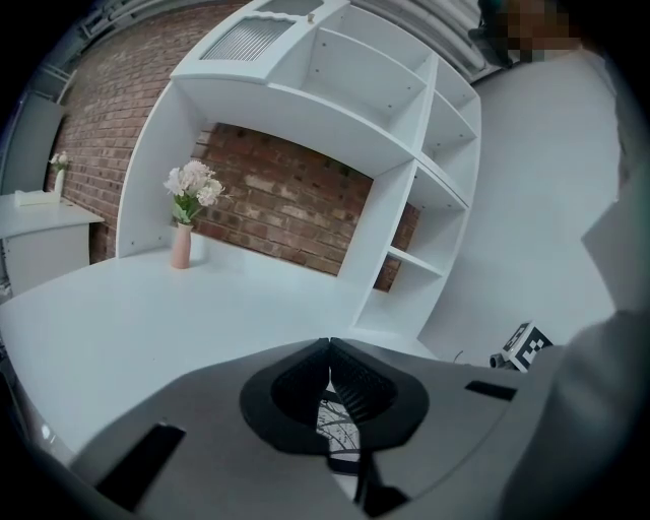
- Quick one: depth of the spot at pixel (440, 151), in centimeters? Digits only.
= 53.7
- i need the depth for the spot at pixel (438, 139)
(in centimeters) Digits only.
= 48.8
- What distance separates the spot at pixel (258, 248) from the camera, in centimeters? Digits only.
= 59.2
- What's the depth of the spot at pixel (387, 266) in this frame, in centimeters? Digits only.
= 73.7
